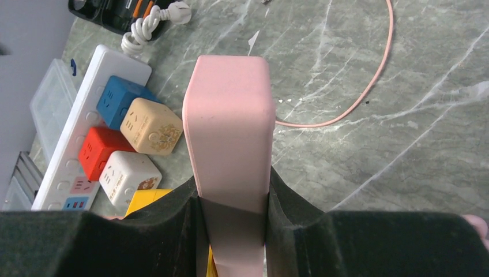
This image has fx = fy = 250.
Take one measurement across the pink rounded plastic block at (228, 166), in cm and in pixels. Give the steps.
Physical span ≈ 2.7 cm
Endpoints: (192, 166), (270, 166)
Span in the image = 270 - 192 = 78 px
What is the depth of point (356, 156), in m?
0.243
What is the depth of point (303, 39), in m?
0.284
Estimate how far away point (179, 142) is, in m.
0.362
